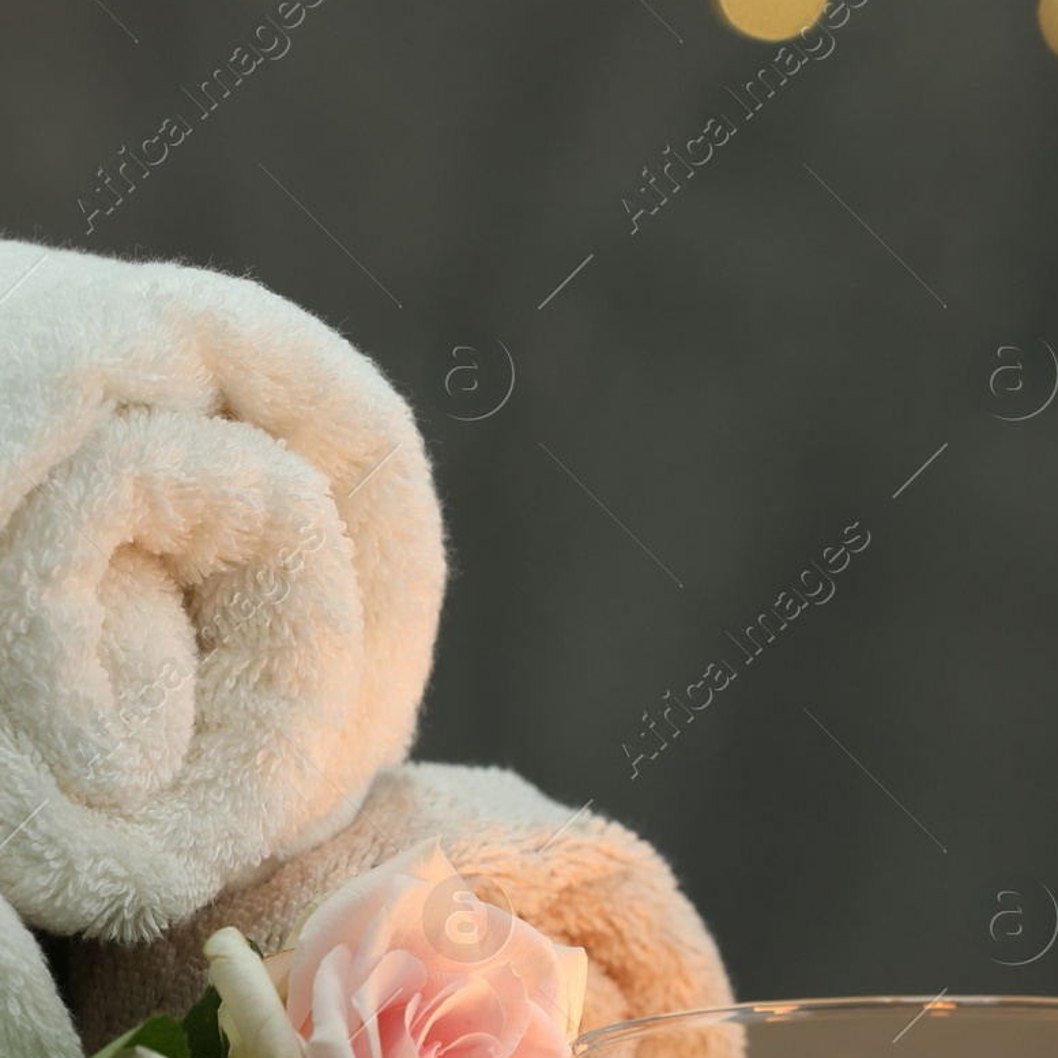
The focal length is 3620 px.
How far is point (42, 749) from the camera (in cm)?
65.5
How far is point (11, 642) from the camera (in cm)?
65.0
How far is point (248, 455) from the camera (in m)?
0.68
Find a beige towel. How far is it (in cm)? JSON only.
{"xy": [515, 874], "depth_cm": 70.8}
